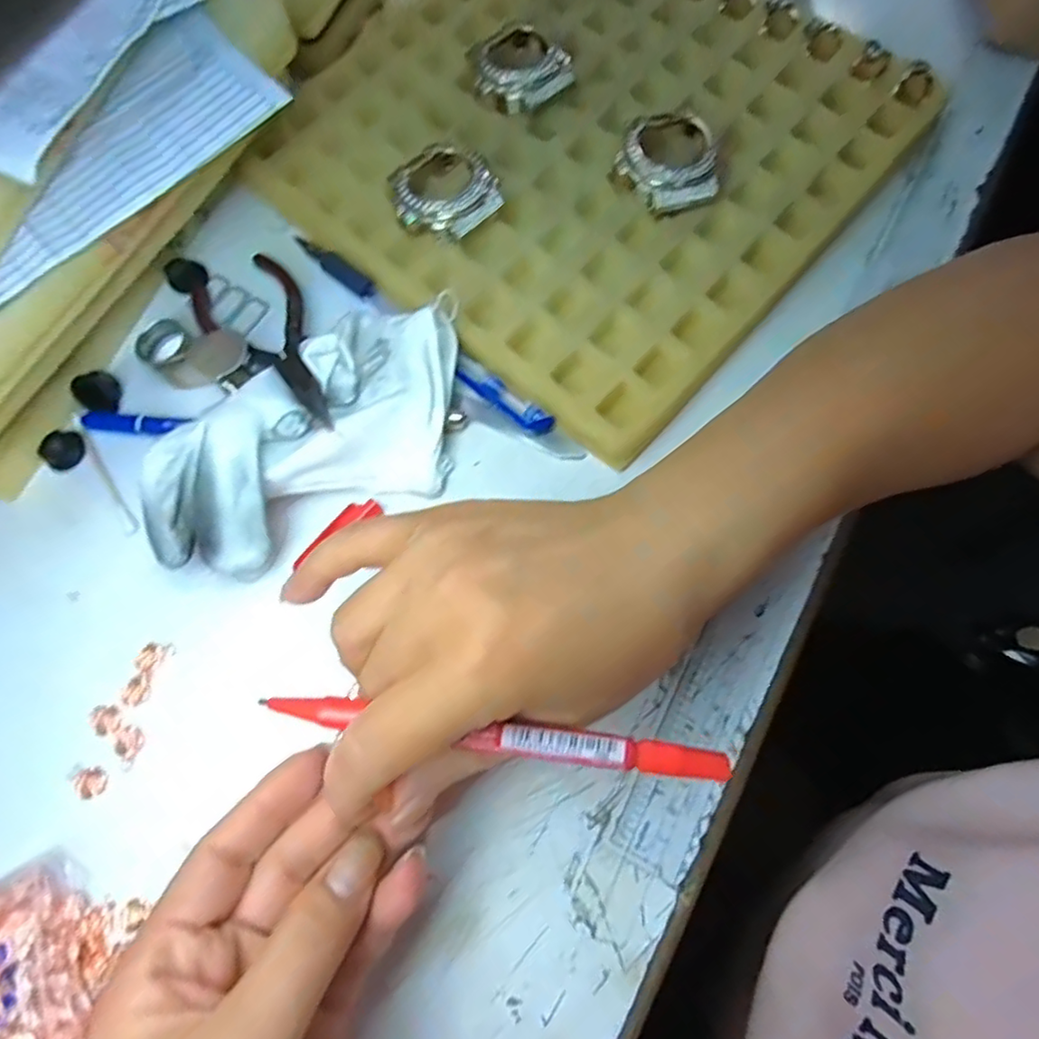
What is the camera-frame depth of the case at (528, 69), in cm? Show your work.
Edges: (478, 95), (559, 45)
Real span across the line of sight ≈ 4.8 cm
Apparent span = √((559 - 478)² + (95 - 45)²) = 95 px
Focal length ≈ 610 px
Depth = focal length · real span / apparent span = 610 · 4.8 / 95 = 30.8 cm
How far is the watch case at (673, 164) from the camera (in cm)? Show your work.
Edges: (613, 166), (718, 166)
Real span across the line of sight ≈ 4.8 cm
Apparent span = 718 - 613 = 105 px
Depth = focal length · real span / apparent span = 610 · 4.8 / 105 = 27.9 cm
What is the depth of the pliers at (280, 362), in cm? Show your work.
Edges: (189, 295), (329, 410)
Real span across the line of sight ≈ 8.1 cm
Apparent span = √((329 - 189)² + (410 - 295)²) = 181 px
Depth = focal length · real span / apparent span = 610 · 8.1 / 181 = 27.3 cm
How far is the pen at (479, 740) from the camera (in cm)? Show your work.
Edges: (261, 705), (731, 770)
Real span across the line of sight ≈ 13.4 cm
Apparent span = √((731 - 261)² + (770 - 705)²) = 474 px
Depth = focal length · real span / apparent span = 610 · 13.4 / 474 = 17.2 cm
